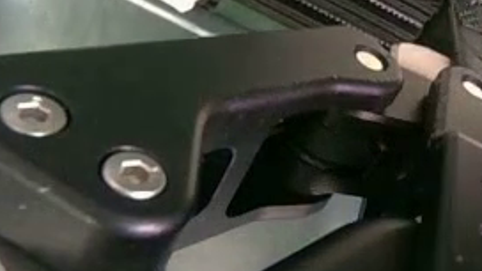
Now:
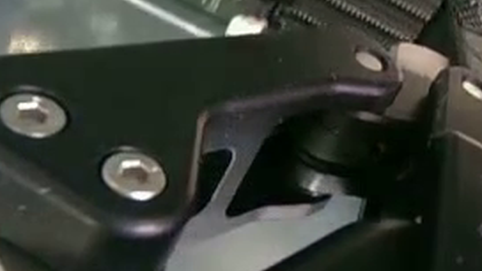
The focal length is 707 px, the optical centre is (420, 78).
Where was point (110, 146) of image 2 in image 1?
on the gripper
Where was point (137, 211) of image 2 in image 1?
on the gripper
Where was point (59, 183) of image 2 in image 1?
on the gripper
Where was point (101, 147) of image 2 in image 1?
on the gripper
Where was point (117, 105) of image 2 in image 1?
on the gripper
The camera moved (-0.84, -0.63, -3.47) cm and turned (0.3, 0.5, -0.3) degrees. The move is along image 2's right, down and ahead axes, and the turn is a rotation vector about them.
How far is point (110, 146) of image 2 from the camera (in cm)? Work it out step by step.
Same point in image 1: it moves with the camera, so can't triangulate
Depth ≈ 7.1 cm
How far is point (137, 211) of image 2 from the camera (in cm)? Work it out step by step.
Same point in image 1: it moves with the camera, so can't triangulate
Depth ≈ 6.6 cm
